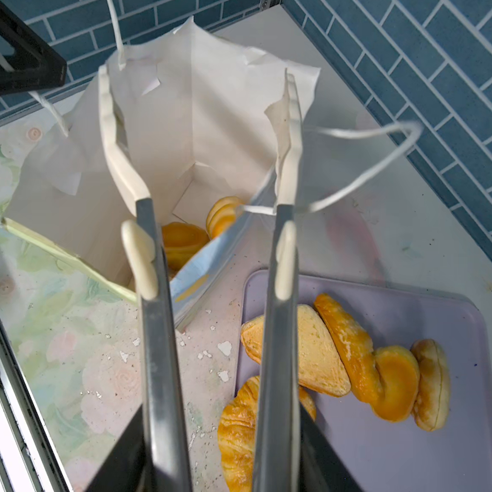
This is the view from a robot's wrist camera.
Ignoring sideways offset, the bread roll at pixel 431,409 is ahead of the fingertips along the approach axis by 15.8cm.
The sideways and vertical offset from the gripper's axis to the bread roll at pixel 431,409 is 25.6cm right and 22.1cm down.
